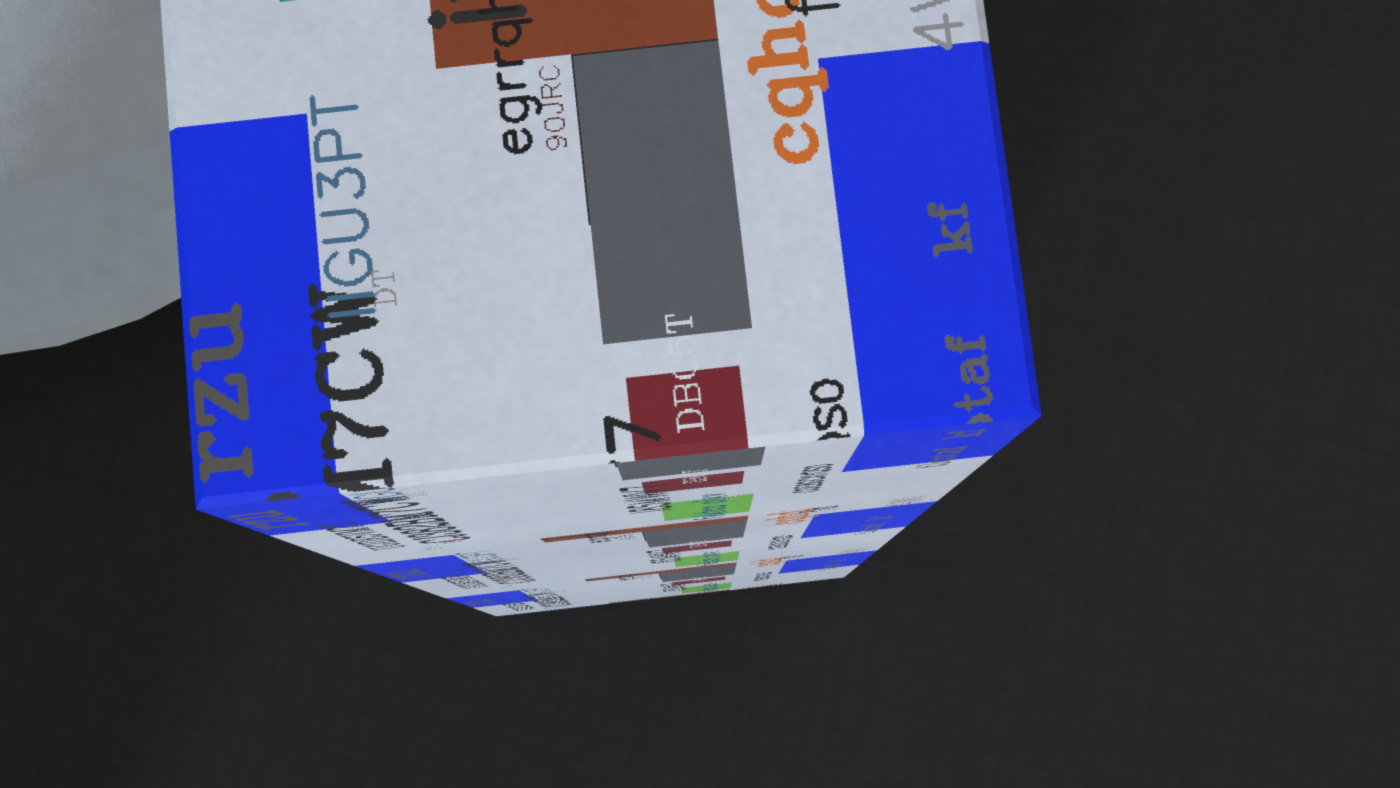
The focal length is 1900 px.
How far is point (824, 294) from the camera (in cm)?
15.0
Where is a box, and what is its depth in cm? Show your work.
Pixel: (592, 284)
Edge pixels: (182, 308), (1025, 308)
Span in the image = 1025 - 182 = 843 px
Physical span ≈ 6.7 cm
Distance = focal length × physical span / span in the image = 1900 × 6.7 / 843 = 15.1 cm
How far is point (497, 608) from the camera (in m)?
0.335
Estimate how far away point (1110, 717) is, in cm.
35.9
